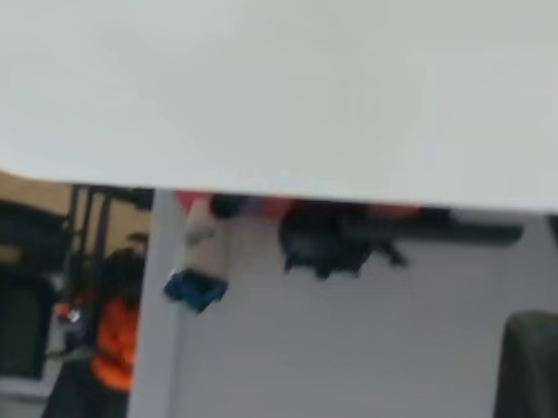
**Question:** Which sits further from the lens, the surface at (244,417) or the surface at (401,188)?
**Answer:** Probably the surface at (244,417).

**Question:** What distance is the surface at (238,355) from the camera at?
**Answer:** Roughly 142 cm.

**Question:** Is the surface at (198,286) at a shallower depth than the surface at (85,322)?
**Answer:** Yes

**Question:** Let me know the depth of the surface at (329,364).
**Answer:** Roughly 137 cm.

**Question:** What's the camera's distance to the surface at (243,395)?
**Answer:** I'd say 140 cm.

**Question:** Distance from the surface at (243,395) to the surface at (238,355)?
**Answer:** approx 5 cm

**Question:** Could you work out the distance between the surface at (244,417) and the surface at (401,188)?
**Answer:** They're about 85 cm apart.

